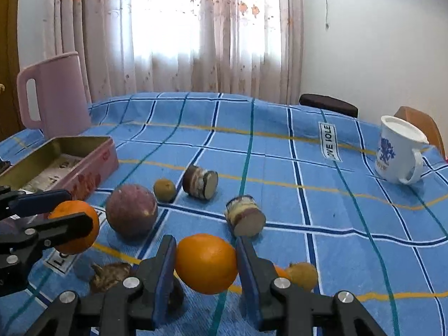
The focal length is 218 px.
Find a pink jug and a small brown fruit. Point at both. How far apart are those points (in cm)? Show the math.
Pink jug: pixel (55, 93), depth ≈ 39.4 cm
Small brown fruit: pixel (165, 189), depth ≈ 24.0 cm
Gap across the image ≈ 38.1 cm
Depth gap = 39.4 − 24.0 = 15.4 cm
Straight-line distance = √(gap across the image² + depth gap²) = √(38.1² + 15.4²) = 41.1 cm
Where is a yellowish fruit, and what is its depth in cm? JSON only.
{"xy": [302, 274], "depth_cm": 13.7}
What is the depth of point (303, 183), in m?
0.27
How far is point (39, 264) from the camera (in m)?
0.16
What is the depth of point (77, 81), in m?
0.43
